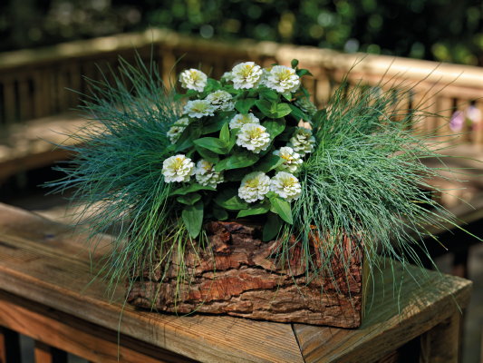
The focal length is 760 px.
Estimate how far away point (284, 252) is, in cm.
120.0
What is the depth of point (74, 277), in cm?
135.8
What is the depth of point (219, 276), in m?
1.23
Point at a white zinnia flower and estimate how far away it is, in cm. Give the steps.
Position in the image: (253, 137)
Endpoints: (237, 133), (269, 142)
Size in the image = √((269 - 237)² + (142 - 133)²) = 33 px
Actual size ≈ 5.1 cm
Depth = focal length · actual size / size in the image = 760 · 5.1 / 33 = 117.5 cm
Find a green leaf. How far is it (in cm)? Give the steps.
Position in the image: (191, 189)
Endpoints: (169, 193), (214, 188)
Size in the image = √((214 - 169)² + (193 - 188)²) = 45 px
Actual size ≈ 7.1 cm
Depth = focal length · actual size / size in the image = 760 · 7.1 / 45 = 119.9 cm
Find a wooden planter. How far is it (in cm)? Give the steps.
Position in the image: (257, 282)
Endpoints: (134, 275), (366, 284)
Size in the image = √((366 - 134)² + (284 - 275)²) = 232 px
Actual size ≈ 37.4 cm
Depth = focal length · actual size / size in the image = 760 · 37.4 / 232 = 122.5 cm
